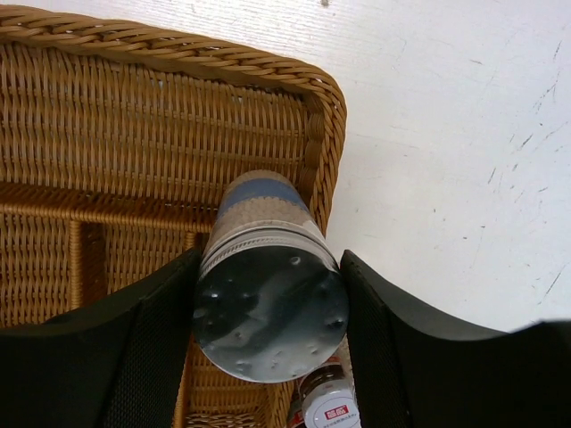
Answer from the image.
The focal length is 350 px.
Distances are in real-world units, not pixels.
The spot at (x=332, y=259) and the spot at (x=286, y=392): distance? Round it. 0.25 m
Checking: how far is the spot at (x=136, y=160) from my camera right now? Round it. 0.29 m
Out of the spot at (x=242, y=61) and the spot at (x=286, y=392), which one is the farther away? The spot at (x=286, y=392)
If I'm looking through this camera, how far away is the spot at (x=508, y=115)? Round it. 0.32 m
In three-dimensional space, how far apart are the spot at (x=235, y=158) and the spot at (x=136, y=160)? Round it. 0.08 m
